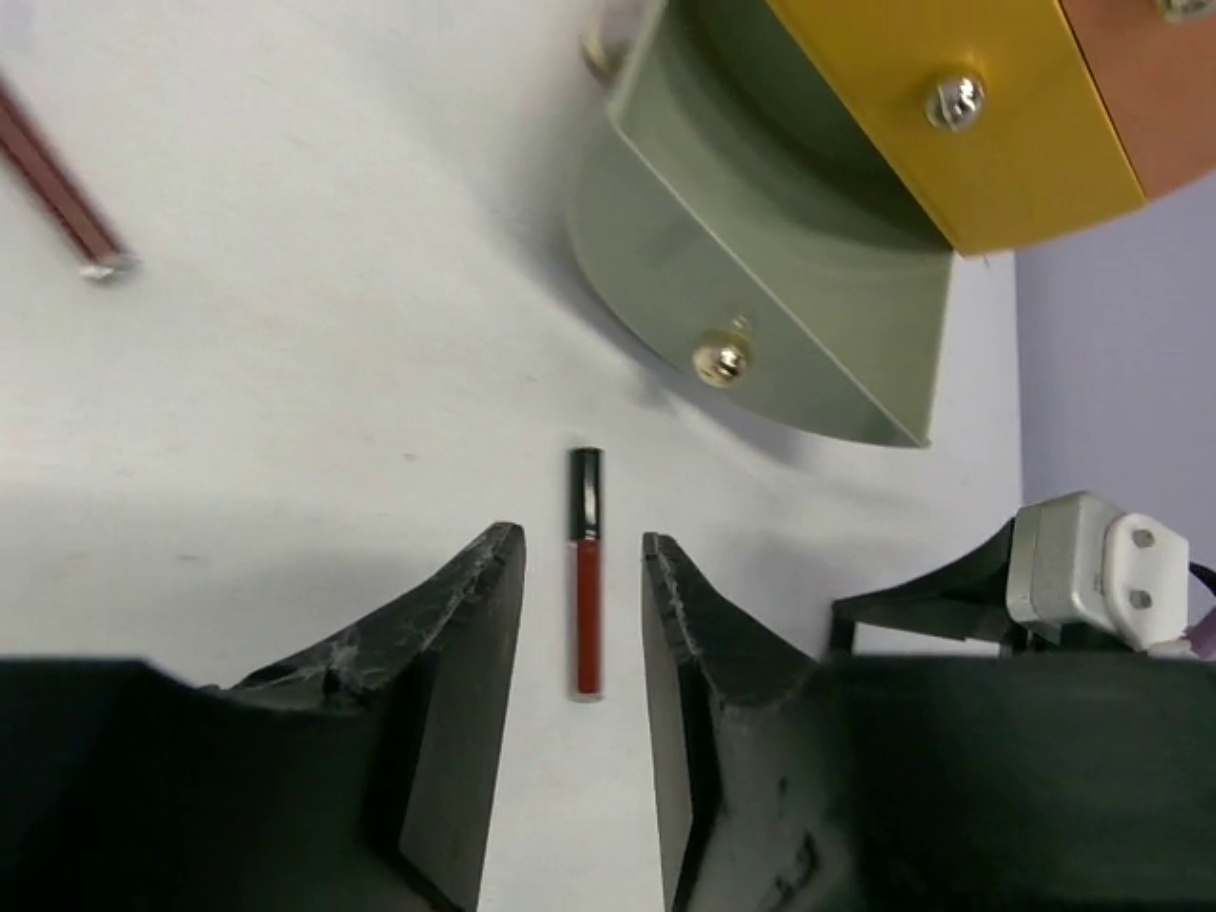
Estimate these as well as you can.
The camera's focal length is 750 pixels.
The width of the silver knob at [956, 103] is 2cm.
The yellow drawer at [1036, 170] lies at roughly 32cm from the camera.
